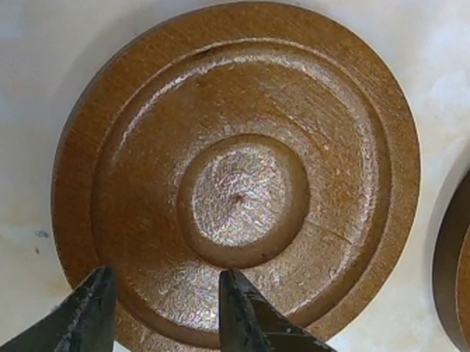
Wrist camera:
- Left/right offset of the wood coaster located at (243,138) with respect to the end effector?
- 2.1 centimetres right, approximately.
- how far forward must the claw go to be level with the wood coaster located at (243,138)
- 3.4 centimetres in the pointing direction.
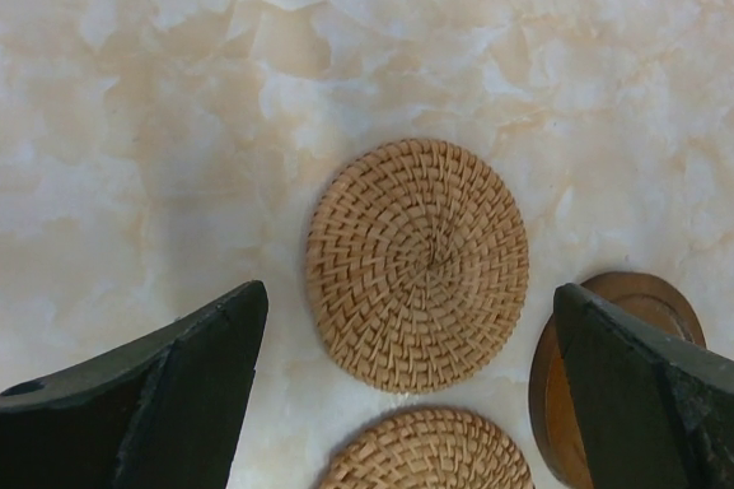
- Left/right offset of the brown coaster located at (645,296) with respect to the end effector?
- 11.3 centimetres right, approximately.
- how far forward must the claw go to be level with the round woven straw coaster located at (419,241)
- 4.3 centimetres in the pointing direction.
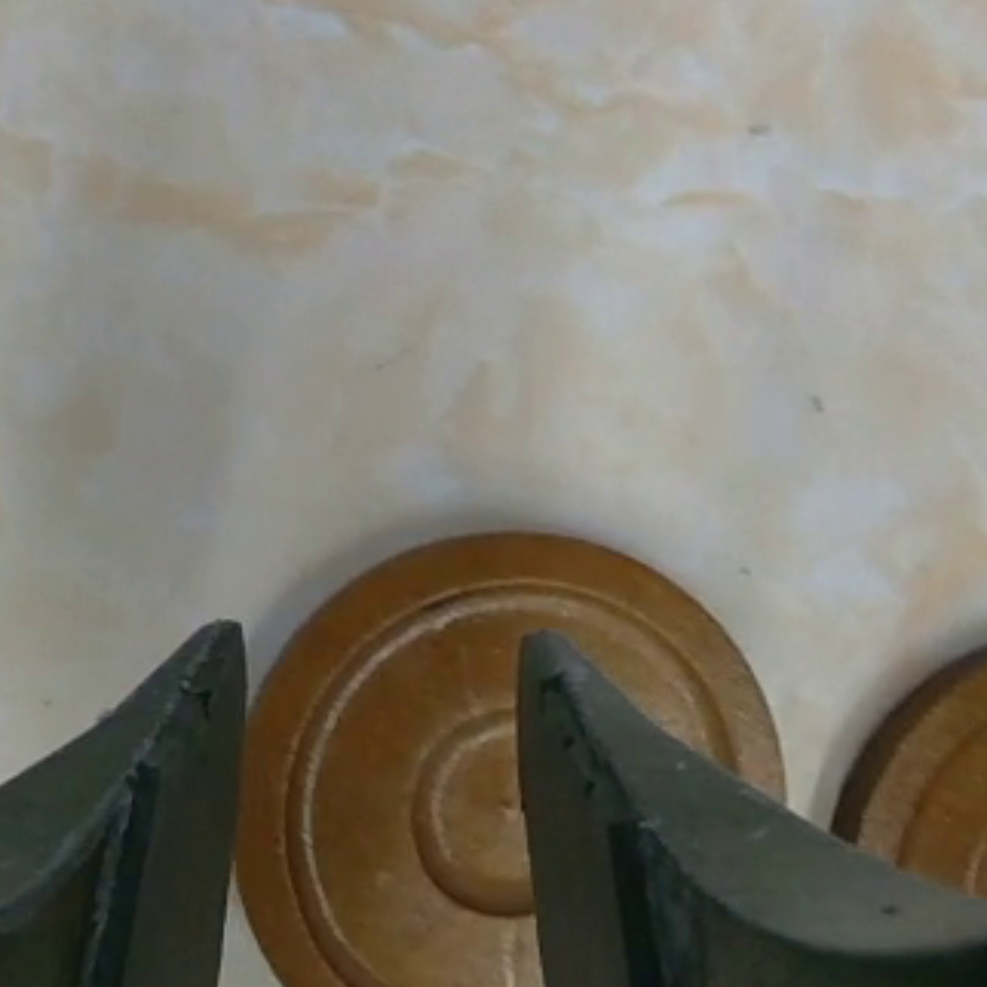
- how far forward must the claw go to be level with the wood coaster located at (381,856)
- 1.6 centimetres in the pointing direction.
